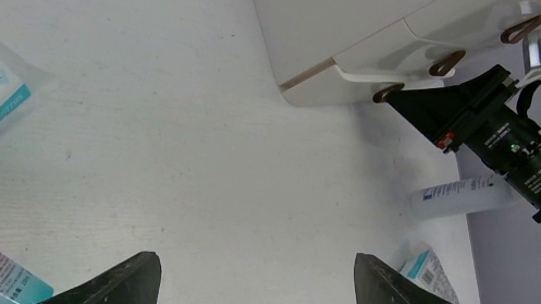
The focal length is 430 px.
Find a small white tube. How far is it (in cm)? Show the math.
Location: (488, 193)
Edge pixels: (462, 180), (468, 213)
Span in pixels = √((468 − 462)² + (213 − 180)²) = 34 px
Physical span ≈ 4.4 cm
Distance from the camera = focal length × physical span / span in pixels = 430 × 4.4 / 34 = 55.6 cm
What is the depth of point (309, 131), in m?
0.48
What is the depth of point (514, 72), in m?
0.70
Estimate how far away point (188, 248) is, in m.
0.36
